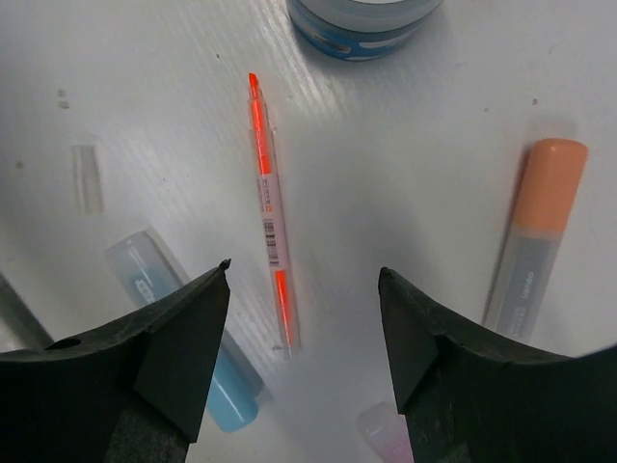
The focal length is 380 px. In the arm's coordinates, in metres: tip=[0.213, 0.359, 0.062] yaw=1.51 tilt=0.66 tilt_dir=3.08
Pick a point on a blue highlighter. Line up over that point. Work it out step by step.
Blue highlighter: pixel (136, 259)
Spot straight below the gripper: (306, 247)
Offset right in the image ≈ -0.086 m
Offset up in the image ≈ -0.005 m
Image right, in the arm's axes = (cos(yaw), sin(yaw)) = (cos(1.51), sin(1.51)) = (0.061, 0.998)
Image up, in the arm's axes = (-sin(yaw), cos(yaw)) = (-0.998, 0.061)
Move = offset right × image right + offset up × image up = -0.086 × (0.061, 0.998) + (-0.005) × (-0.998, 0.061) = (0.000, -0.086) m
Target = tip + move = (0.213, 0.359) + (0.000, -0.086) = (0.213, 0.273) m
Distance to move = √(0.000² + (-0.086)²) = 0.086 m
Lined up to begin with (within 0.02 m)? 0.086 ≥ 0.02, so no
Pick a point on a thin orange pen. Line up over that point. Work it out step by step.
Thin orange pen: pixel (268, 187)
Spot straight below the gripper: (306, 247)
Offset right in the image ≈ -0.019 m
Offset up in the image ≈ 0.031 m
Image right, in the arm's axes = (cos(yaw), sin(yaw)) = (cos(1.51), sin(1.51)) = (0.061, 0.998)
Image up, in the arm's axes = (-sin(yaw), cos(yaw)) = (-0.998, 0.061)
Move = offset right × image right + offset up × image up = -0.019 × (0.061, 0.998) + 0.031 × (-0.998, 0.061) = (-0.032, -0.017) m
Target = tip + move = (0.213, 0.359) + (-0.032, -0.017) = (0.181, 0.342) m
Distance to move = √((-0.032)² + (-0.017)²) = 0.036 m
Lined up to begin with (within 0.02 m)? 0.036 ≥ 0.02, so no
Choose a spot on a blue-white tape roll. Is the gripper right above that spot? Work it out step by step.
Blue-white tape roll: pixel (350, 29)
Spot straight below the gripper: (306, 247)
Offset right in the image ≈ 0.017 m
Offset up in the image ≈ 0.087 m
Image right, in the arm's axes = (cos(yaw), sin(yaw)) = (cos(1.51), sin(1.51)) = (0.061, 0.998)
Image up, in the arm's axes = (-sin(yaw), cos(yaw)) = (-0.998, 0.061)
Move = offset right × image right + offset up × image up = 0.017 × (0.061, 0.998) + 0.087 × (-0.998, 0.061) = (-0.086, 0.022) m
Target = tip + move = (0.213, 0.359) + (-0.086, 0.022) = (0.127, 0.381) m
Distance to move = √((-0.086)² + 0.022²) = 0.089 m
Lined up (within 0.02 m)? 0.089 ≥ 0.02, so no
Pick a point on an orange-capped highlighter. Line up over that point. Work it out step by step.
Orange-capped highlighter: pixel (555, 163)
Spot straight below the gripper: (306, 247)
Offset right in the image ≈ 0.113 m
Offset up in the image ≈ 0.043 m
Image right, in the arm's axes = (cos(yaw), sin(yaw)) = (cos(1.51), sin(1.51)) = (0.061, 0.998)
Image up, in the arm's axes = (-sin(yaw), cos(yaw)) = (-0.998, 0.061)
Move = offset right × image right + offset up × image up = 0.113 × (0.061, 0.998) + 0.043 × (-0.998, 0.061) = (-0.036, 0.115) m
Target = tip + move = (0.213, 0.359) + (-0.036, 0.115) = (0.177, 0.474) m
Distance to move = √((-0.036)² + 0.115²) = 0.121 m
Lined up to begin with (within 0.02 m)? 0.121 ≥ 0.02, so no
